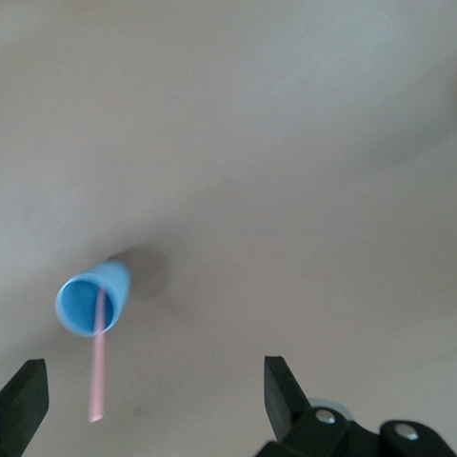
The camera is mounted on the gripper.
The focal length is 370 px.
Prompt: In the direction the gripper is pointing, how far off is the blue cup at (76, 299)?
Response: Approx. 32.0 cm.

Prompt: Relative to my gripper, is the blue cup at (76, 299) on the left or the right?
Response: I'd say left.

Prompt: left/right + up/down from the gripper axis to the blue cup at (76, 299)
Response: Move 12.5 cm left and 7.0 cm down.

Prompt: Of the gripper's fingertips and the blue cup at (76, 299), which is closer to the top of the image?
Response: The blue cup at (76, 299) is nearer the top of the image than the gripper's fingertips.

